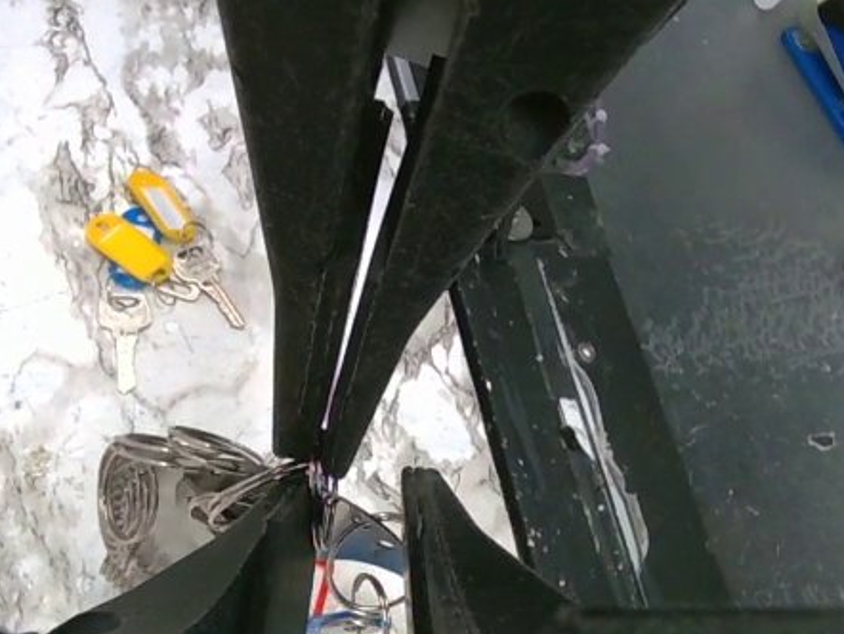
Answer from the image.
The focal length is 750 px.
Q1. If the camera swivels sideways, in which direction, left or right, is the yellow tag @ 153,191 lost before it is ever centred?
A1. Right.

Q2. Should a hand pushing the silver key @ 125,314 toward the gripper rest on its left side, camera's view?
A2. Yes.

